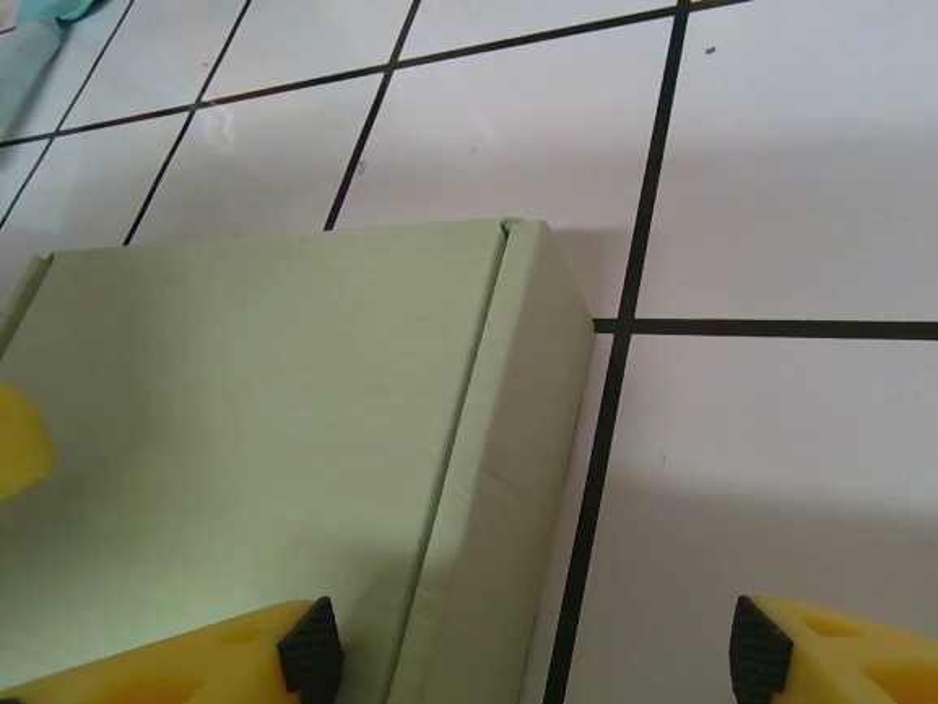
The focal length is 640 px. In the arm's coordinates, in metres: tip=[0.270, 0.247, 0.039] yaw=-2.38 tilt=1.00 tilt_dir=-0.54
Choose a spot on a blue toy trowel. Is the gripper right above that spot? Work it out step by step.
Blue toy trowel: pixel (30, 44)
Going straight down, the gripper lands at: (597, 654)
Error right in the image: about -0.279 m
Error up in the image: about 0.306 m
Image right, in the arm's axes = (cos(yaw), sin(yaw)) = (cos(-2.38), sin(-2.38)) = (-0.724, -0.690)
Image up, in the arm's axes = (-sin(yaw), cos(yaw)) = (0.690, -0.724)
Move = error right * image right + error up * image up = -0.279 * (-0.724, -0.690) + 0.306 * (0.690, -0.724) = (0.413, -0.029) m
New position = tip + move = (0.270, 0.247) + (0.413, -0.029) = (0.683, 0.218) m
Distance to move = sqrt(0.413^2 + (-0.029)^2) = 0.414 m
Lined up (within 0.02 m)? 0.414 >= 0.02, so no
